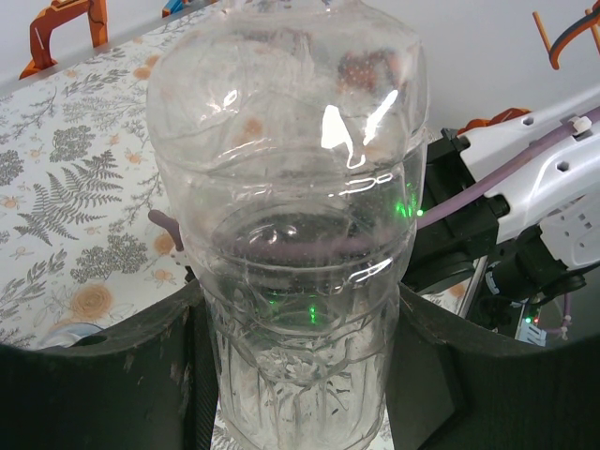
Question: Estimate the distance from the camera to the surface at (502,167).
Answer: 20.0 cm.

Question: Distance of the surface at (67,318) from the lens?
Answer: 39.2 cm.

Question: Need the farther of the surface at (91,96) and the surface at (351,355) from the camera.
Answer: The surface at (91,96).

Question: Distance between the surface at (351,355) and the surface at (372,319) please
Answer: 0.9 cm.

